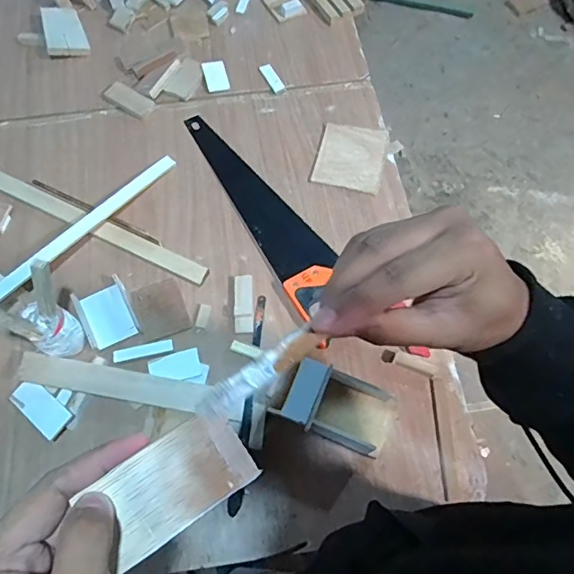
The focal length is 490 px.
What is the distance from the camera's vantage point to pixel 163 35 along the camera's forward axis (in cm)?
102.7

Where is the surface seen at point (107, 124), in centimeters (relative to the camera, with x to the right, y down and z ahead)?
(-34.4, -31.2, 93.4)

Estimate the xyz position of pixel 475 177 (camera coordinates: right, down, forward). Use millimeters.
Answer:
(678, -397, 1801)

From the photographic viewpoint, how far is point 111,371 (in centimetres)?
71.7

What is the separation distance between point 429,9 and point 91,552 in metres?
2.511

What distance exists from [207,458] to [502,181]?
1.797m

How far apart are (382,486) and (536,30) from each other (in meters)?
2.228

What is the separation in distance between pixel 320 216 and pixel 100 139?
44.1cm

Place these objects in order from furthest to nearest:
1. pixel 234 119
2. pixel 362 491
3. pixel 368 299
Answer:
pixel 234 119
pixel 362 491
pixel 368 299

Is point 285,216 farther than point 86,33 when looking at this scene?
No

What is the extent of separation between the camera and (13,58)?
3.266 feet

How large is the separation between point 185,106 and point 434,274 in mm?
819

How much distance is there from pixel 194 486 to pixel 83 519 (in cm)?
5.4

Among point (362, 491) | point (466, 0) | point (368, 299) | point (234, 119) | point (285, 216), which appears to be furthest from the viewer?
point (466, 0)

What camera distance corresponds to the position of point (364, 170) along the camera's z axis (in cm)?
87.7

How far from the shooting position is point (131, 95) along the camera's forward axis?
36.70 inches

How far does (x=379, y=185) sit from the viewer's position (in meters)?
0.865

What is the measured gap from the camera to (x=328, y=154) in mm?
900

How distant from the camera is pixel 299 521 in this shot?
2.176 feet

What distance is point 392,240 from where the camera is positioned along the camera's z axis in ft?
0.846

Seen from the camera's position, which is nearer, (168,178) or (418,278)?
(418,278)

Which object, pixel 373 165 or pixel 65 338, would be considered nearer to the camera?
pixel 65 338

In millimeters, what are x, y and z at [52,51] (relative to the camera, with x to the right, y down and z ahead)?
(-475, -478, 986)
